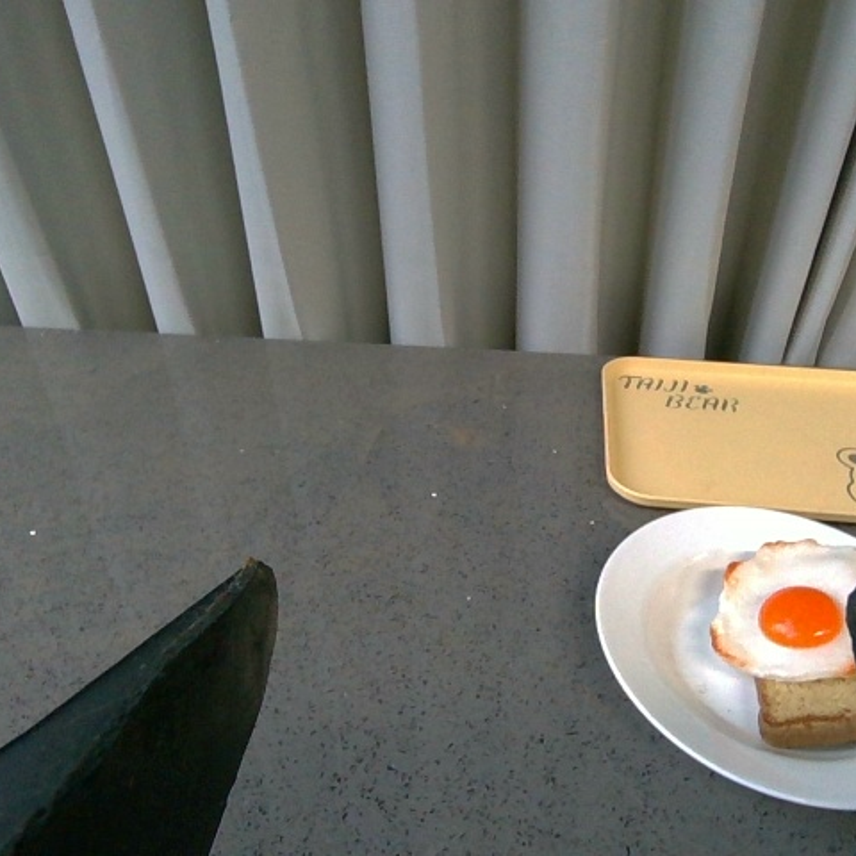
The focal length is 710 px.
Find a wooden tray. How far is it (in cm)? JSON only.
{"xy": [824, 444], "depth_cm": 58.7}
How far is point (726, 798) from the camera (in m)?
0.324
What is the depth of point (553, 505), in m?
0.514
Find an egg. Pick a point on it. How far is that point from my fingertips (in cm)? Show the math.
Where the fingertips would meet: pixel (555, 588), depth ≈ 10.2 cm
Egg: pixel (776, 628), depth ≈ 36.5 cm
Forward = object depth - fingertip depth = 36.5 - 10.2 = 26.3 cm
Right of the fingertips ≈ 13.7 cm
Down from the fingertips ≈ 7.7 cm
Straight-line distance = sqrt(forward^2 + right^2 + down^2) = sqrt(26.3^2 + 13.7^2 + 7.7^2) = 30.6 cm
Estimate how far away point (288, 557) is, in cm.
46.3
